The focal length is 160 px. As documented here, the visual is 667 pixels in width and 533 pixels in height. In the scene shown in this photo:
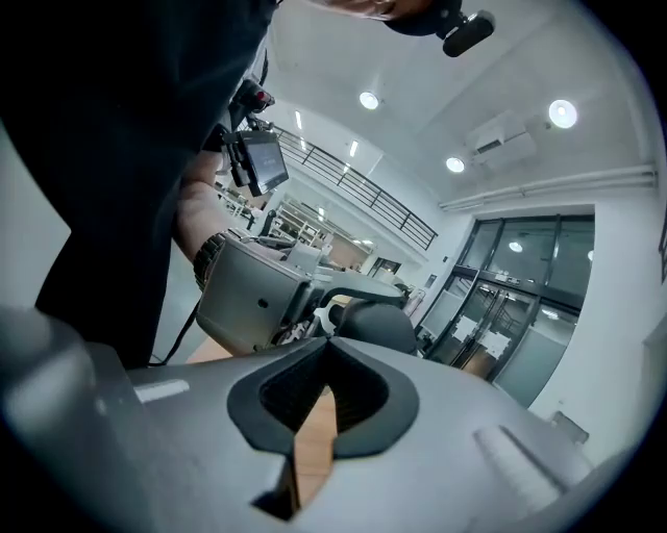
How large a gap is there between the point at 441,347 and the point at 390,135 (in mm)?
6149

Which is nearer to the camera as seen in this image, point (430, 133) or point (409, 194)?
point (430, 133)

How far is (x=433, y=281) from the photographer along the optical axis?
4006 mm

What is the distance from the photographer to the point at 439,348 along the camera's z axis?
2992 millimetres

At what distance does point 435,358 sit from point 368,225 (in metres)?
4.00

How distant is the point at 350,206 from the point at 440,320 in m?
4.01

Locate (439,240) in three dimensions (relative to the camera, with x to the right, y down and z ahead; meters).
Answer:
(3.537, -0.691, 4.545)

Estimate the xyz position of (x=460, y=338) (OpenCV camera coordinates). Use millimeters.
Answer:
(2761, 1645, 2619)

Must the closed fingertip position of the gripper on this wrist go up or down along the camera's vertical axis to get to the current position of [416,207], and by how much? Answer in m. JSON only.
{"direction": "up", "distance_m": 1.886}

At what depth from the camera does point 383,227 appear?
15.284 ft

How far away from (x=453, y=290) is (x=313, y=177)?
5.09m

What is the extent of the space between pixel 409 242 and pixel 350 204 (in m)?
2.15

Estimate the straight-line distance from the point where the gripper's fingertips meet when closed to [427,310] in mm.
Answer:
4802

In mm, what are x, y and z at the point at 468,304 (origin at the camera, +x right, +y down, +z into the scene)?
(3146, 973, 2875)

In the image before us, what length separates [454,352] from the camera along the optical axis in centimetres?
255.4

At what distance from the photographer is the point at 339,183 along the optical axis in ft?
15.07

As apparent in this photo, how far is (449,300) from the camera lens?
346.8cm

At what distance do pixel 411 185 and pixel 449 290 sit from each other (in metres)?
3.60

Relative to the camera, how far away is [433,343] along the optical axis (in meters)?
3.27

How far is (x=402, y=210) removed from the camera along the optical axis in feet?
15.35

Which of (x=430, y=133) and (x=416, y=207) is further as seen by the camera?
(x=416, y=207)

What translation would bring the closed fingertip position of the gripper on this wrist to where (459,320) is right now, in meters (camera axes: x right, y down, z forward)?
(2.931, 1.275, 2.795)

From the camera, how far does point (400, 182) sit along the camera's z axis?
187.38 inches
